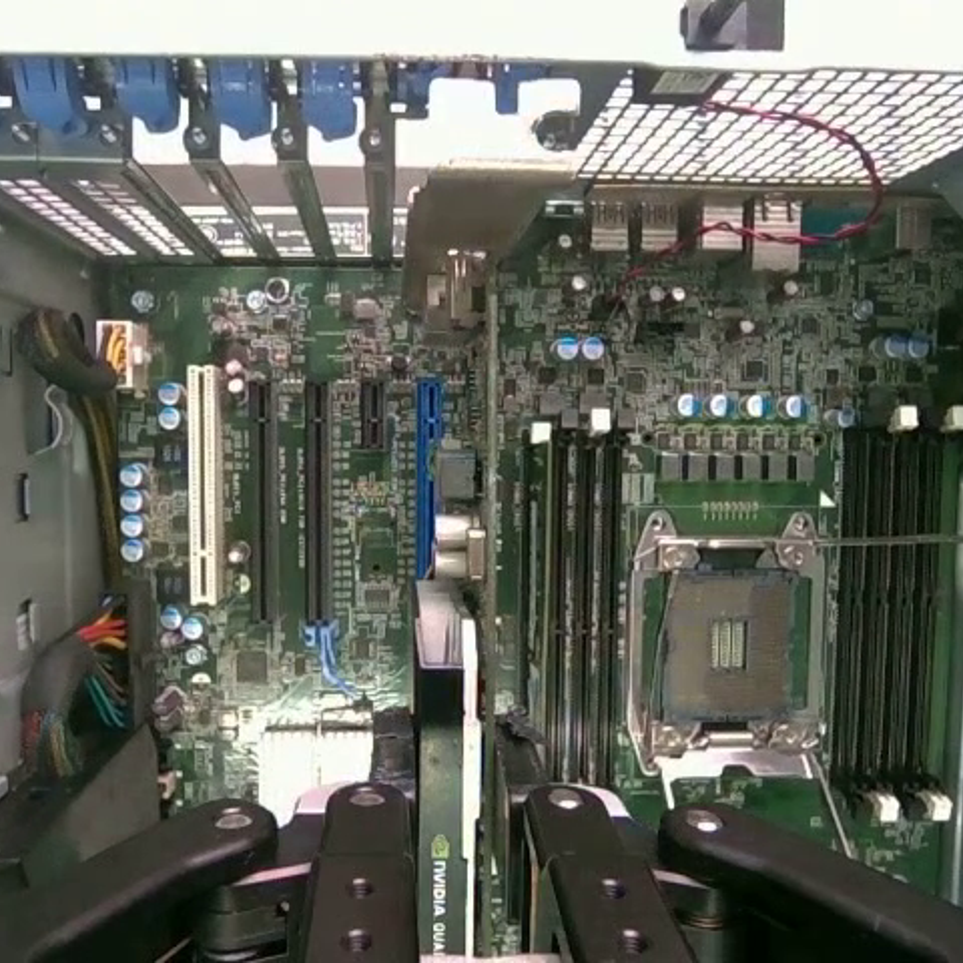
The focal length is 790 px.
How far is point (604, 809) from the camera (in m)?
0.106
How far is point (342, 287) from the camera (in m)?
0.293
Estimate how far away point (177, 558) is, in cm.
29.3
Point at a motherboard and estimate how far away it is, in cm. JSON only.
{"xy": [669, 472], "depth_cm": 29.4}
